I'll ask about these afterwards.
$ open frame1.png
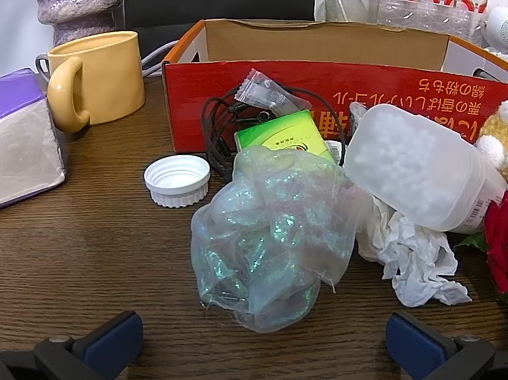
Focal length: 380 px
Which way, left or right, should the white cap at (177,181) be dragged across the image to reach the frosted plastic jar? right
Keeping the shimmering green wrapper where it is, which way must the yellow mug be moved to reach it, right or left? right
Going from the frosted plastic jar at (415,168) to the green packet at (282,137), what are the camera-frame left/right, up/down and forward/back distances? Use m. left by 0.056 metres; up by 0.027 metres; forward by 0.063 metres
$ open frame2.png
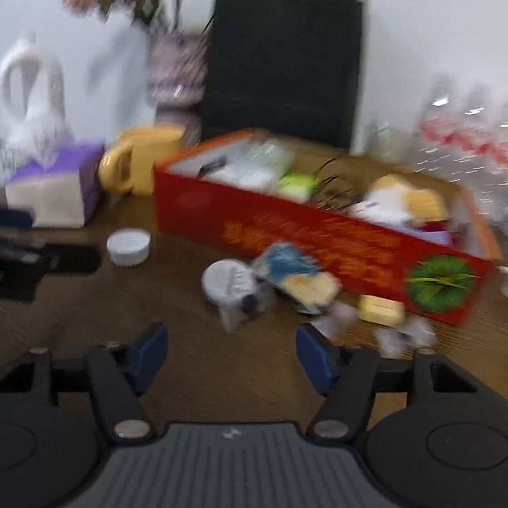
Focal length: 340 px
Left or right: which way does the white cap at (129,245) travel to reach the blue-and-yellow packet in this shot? right
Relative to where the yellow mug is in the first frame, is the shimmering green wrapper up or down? down
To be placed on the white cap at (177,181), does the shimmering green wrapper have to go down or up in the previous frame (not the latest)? up
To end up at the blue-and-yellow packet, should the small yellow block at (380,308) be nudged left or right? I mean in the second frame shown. left
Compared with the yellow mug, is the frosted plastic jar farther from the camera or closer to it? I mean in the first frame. closer
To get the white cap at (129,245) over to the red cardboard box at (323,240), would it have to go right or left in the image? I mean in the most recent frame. right
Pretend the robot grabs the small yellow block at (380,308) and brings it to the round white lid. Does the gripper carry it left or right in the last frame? left
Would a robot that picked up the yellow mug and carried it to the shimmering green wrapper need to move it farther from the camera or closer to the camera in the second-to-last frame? closer
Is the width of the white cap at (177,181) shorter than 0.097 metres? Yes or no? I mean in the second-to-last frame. yes
